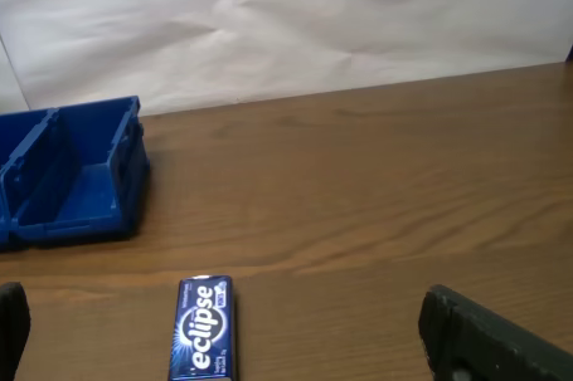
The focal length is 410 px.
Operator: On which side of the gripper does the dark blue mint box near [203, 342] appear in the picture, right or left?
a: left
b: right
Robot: a
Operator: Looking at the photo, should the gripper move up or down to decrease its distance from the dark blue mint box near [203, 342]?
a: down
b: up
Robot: a
